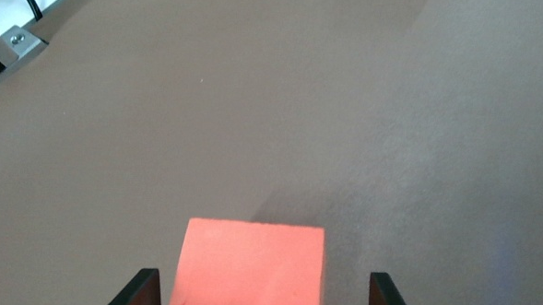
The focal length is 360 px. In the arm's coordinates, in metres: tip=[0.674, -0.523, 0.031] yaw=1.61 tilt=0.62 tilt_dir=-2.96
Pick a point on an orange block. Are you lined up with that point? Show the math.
Orange block: pixel (249, 294)
Spot straight below the gripper: (265, 290)
Offset right in the picture ≈ -0.001 m
Offset up in the picture ≈ -0.006 m
Picture right, in the arm's axes = (cos(yaw), sin(yaw)) = (cos(1.61), sin(1.61)) = (-0.039, 0.999)
Picture up, in the arm's axes = (-sin(yaw), cos(yaw)) = (-0.999, -0.039)
Move = offset right × picture right + offset up × picture up = -0.001 × (-0.039, 0.999) + (-0.006) × (-0.999, -0.039) = (0.006, -0.001) m
Goal = tip + move = (0.674, -0.523) + (0.006, -0.001) = (0.680, -0.524) m
Length of the move = √(0.006² + (-0.001)²) = 0.006 m
Lined up (within 0.02 m)? 0.006 < 0.02, so yes
